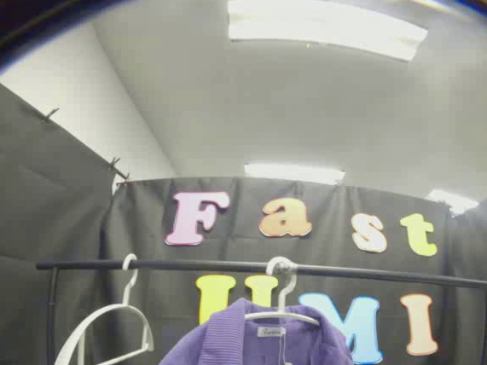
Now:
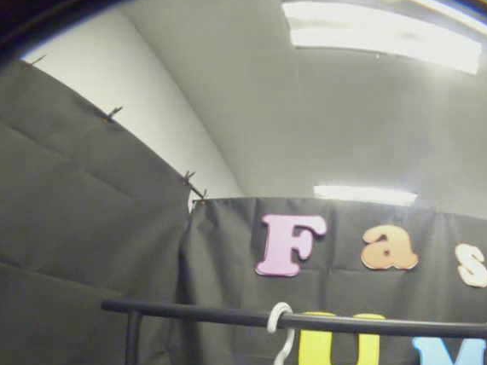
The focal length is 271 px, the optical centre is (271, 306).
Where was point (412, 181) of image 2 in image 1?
[332, 160]
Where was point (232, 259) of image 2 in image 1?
[145, 232]
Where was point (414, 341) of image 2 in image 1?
[301, 299]
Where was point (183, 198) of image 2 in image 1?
[108, 181]
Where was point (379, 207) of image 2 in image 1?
[282, 183]
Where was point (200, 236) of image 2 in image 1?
[120, 214]
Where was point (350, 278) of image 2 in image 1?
[247, 245]
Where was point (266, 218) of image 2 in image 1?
[177, 196]
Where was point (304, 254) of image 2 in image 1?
[207, 225]
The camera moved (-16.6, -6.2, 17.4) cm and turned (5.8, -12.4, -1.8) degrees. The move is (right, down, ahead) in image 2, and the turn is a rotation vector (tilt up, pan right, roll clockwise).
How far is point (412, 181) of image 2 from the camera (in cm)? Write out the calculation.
In image 1: (332, 160)
Lens distortion: too large to triangulate
Depth: about 242.0 cm
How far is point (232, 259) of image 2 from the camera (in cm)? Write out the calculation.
In image 1: (145, 232)
Lens distortion: too large to triangulate
Depth: about 116.1 cm
